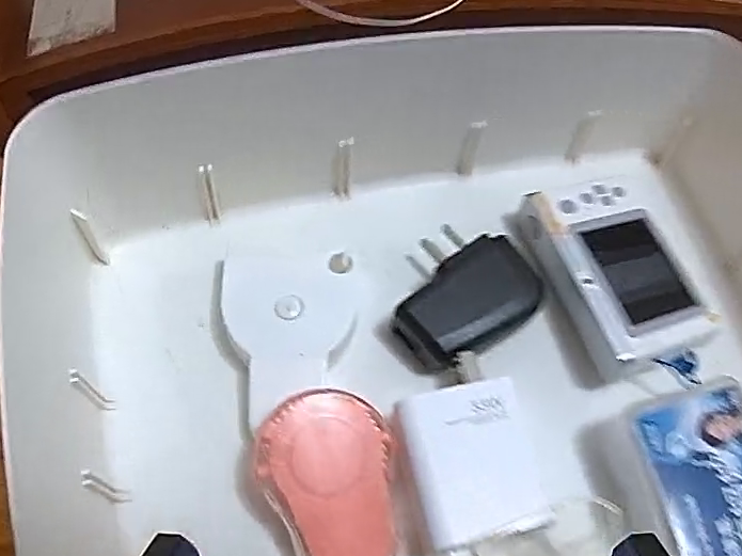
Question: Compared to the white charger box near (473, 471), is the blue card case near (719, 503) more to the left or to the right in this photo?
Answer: Right

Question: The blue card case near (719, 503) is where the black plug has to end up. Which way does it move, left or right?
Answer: Right

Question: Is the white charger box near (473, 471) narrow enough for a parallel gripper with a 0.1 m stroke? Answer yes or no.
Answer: Yes

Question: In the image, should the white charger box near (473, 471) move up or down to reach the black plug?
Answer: Up

